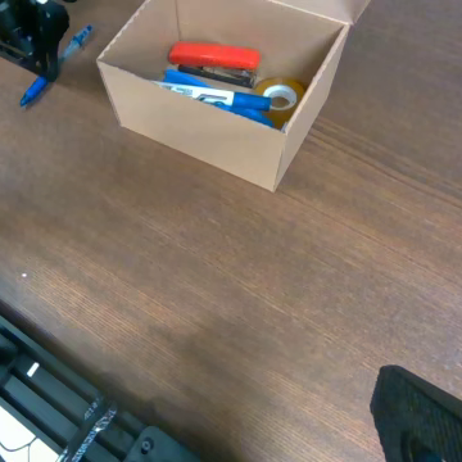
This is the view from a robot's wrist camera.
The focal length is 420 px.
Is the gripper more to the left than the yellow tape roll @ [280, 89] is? Yep.
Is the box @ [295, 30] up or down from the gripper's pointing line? up
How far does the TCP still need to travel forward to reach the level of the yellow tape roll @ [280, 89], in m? 0.404
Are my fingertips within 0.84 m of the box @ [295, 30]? Yep.
